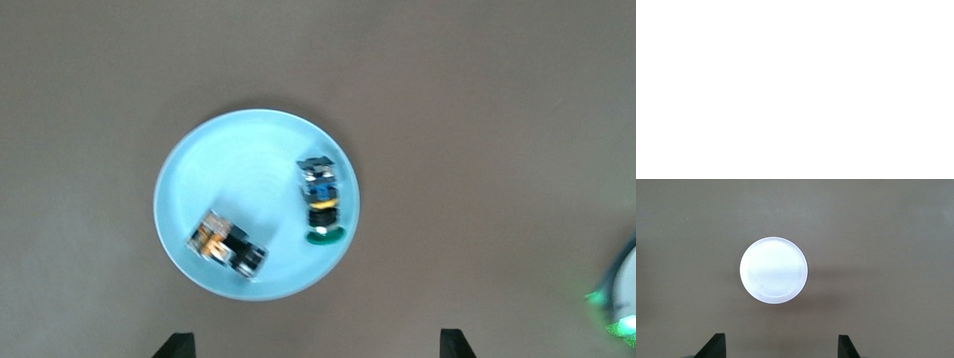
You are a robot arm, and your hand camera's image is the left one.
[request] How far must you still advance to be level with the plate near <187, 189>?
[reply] Around 21.6 cm forward.
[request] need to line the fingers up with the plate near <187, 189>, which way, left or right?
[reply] Left, that's it.
